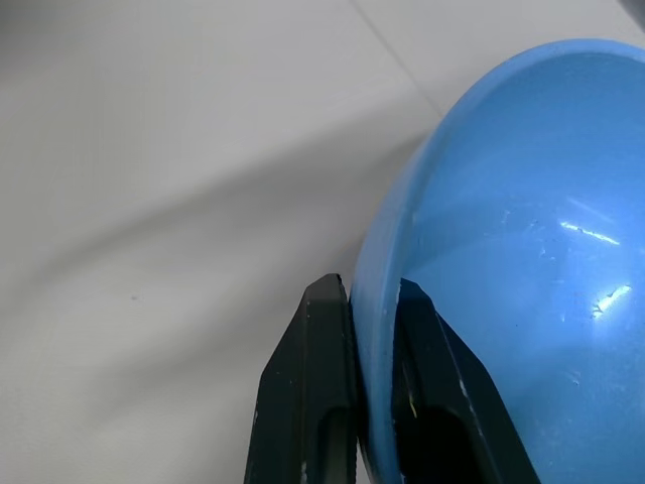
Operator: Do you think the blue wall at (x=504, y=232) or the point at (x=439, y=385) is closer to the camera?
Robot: Closer: the point at (x=439, y=385)
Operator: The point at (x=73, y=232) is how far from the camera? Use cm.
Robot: About 11.7 centimetres from the camera.
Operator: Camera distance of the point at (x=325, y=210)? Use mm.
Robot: That's 144 millimetres.
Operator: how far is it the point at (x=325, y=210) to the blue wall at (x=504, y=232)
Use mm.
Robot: I get 60 millimetres.
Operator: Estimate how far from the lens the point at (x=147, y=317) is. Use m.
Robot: It's roughly 0.116 metres from the lens.
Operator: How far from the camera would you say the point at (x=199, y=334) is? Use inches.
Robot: About 4.7 inches.
